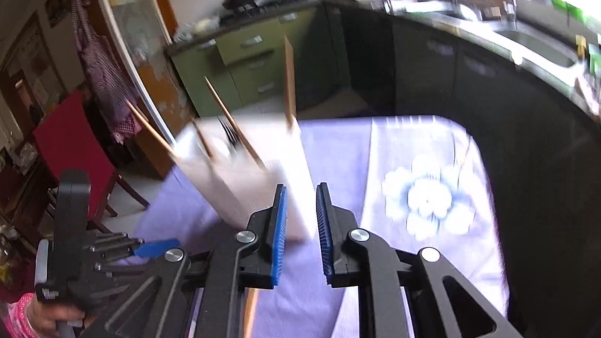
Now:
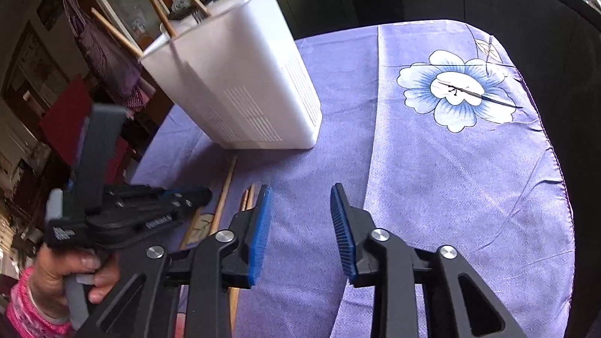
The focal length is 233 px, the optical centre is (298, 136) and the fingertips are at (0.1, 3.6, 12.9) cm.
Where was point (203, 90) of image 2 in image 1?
[229, 196]
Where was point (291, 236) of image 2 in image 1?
[291, 307]
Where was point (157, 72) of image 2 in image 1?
[190, 173]
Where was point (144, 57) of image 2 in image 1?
[181, 163]
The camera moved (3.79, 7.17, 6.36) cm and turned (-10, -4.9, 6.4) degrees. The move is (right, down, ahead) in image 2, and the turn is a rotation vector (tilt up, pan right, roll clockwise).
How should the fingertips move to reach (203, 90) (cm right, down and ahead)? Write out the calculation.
In image 1: (229, 196)
Lens distortion: too large to triangulate
Estimated depth ≈ 19.7 cm
Right of the camera ≈ -8.7 cm
Down from the camera ≈ -4.2 cm
Offset = (right, down, depth) − fingertips = (-8.7, -4.2, 19.7) − (0.1, 3.6, 12.9) = (-8.8, -7.8, 6.8) cm
Between the fingers? no
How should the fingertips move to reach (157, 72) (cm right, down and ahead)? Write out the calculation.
In image 1: (190, 173)
Lens distortion: too large to triangulate
Estimated depth ≈ 18.8 cm
Right of the camera ≈ -13.5 cm
Down from the camera ≈ -6.2 cm
Offset = (right, down, depth) − fingertips = (-13.5, -6.2, 18.8) − (0.1, 3.6, 12.9) = (-13.6, -9.8, 5.9) cm
Between the fingers? no
